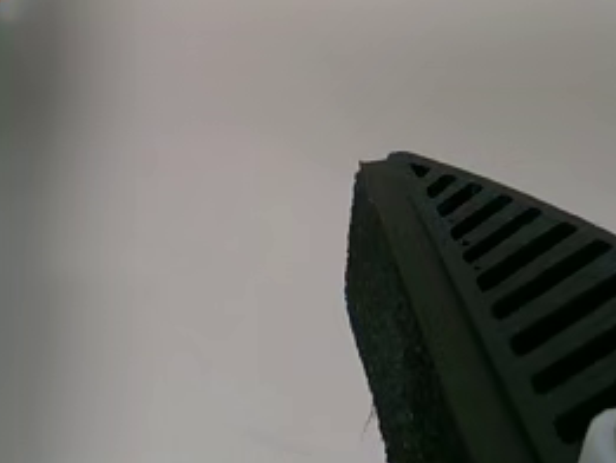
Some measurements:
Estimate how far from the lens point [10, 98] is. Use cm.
35.8 cm
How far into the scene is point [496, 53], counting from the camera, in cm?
38.8 cm
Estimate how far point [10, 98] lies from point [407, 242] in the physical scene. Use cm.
29.0 cm
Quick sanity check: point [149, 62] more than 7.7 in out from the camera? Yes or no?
yes
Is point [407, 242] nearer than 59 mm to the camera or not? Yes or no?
no
